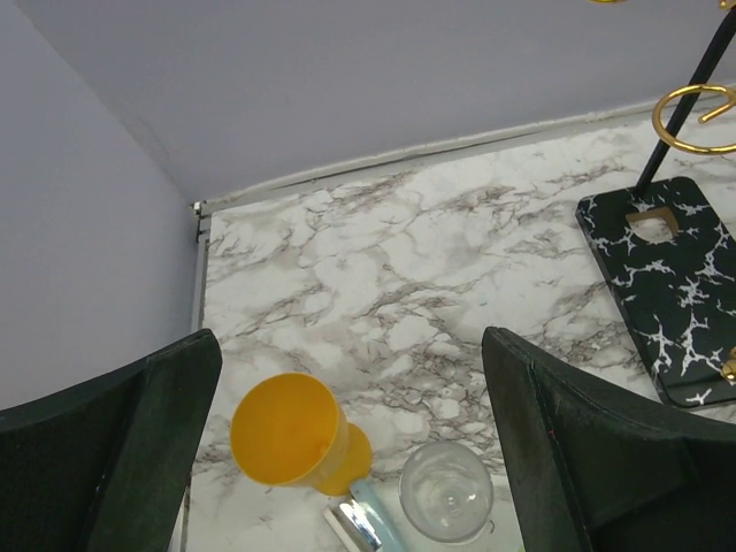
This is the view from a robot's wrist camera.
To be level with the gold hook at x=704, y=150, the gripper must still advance 140 millimetres.
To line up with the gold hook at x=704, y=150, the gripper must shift right.
